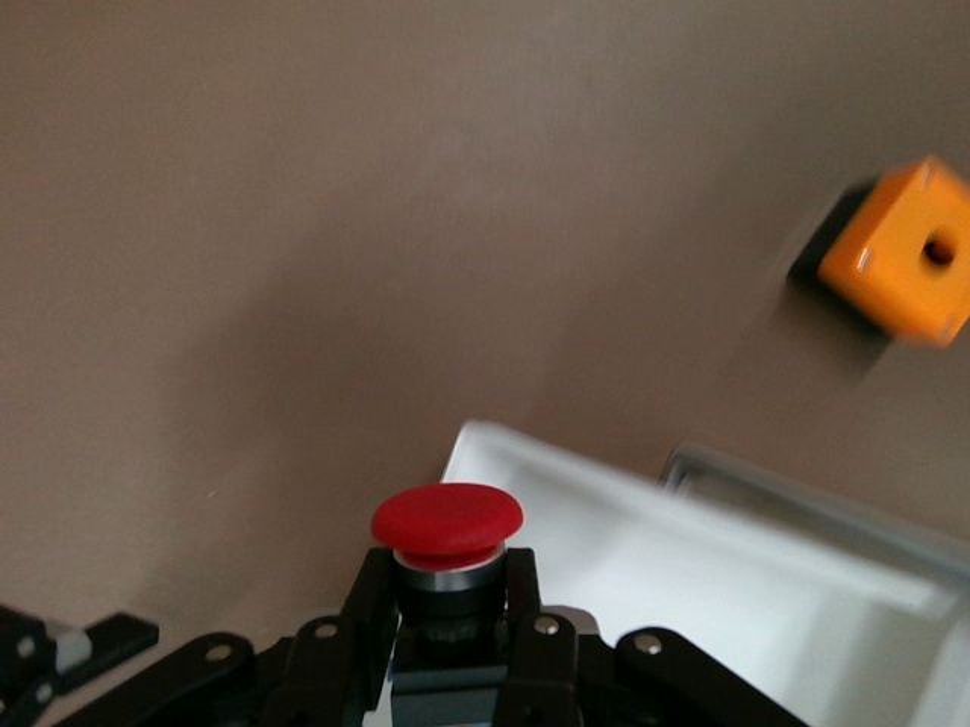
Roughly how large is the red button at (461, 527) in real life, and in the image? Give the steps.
Real size ≈ 3.7 cm
Opposite edges: (372, 527), (519, 527)
Apparent size = 519 - 372 = 147 px
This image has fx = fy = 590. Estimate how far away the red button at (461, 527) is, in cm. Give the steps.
Distance = focal length · real size / apparent size = 590 · 3.7 / 147 = 14.9 cm
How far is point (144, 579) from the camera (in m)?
0.363
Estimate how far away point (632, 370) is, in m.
0.381
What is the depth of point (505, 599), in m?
0.146
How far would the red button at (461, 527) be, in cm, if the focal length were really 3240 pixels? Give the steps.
Distance = focal length · real size / apparent size = 3240 · 3.7 / 147 = 81.6 cm
